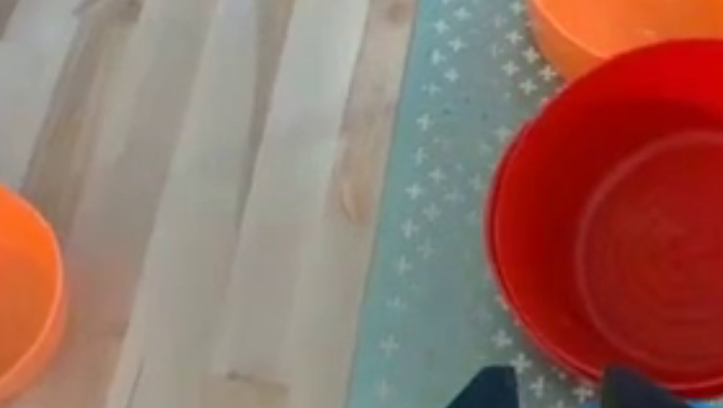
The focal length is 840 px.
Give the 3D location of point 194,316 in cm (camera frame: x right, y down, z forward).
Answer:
(-8.6, 6.0, 46.0)

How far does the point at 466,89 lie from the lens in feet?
1.166

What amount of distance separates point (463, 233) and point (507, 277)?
61 mm

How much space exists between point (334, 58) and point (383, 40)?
3.2 centimetres

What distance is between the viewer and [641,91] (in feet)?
0.965

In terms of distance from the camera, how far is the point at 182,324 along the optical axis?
459 mm

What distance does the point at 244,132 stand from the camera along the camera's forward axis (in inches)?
20.00

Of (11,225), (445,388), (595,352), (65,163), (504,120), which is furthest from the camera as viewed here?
(65,163)

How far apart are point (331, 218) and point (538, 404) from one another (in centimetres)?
21.1

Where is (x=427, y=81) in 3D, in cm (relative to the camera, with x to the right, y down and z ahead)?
(2.9, -5.1, 35.8)

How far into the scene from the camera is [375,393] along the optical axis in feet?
0.990

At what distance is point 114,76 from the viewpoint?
53.0cm

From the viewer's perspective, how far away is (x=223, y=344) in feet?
1.483

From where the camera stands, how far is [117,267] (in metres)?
0.475

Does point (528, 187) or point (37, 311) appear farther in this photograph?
point (37, 311)

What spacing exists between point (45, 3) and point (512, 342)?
388 millimetres

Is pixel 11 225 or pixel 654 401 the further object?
pixel 11 225

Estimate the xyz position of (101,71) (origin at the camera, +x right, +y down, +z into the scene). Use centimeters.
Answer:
(-14.9, -7.7, 53.1)

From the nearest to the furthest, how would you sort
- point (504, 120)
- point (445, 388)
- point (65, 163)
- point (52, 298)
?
point (445, 388) < point (504, 120) < point (52, 298) < point (65, 163)

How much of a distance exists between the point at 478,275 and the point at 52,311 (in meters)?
0.214

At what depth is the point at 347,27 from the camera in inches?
21.17

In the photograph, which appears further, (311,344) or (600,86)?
(311,344)

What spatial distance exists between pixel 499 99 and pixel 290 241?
16.9 centimetres
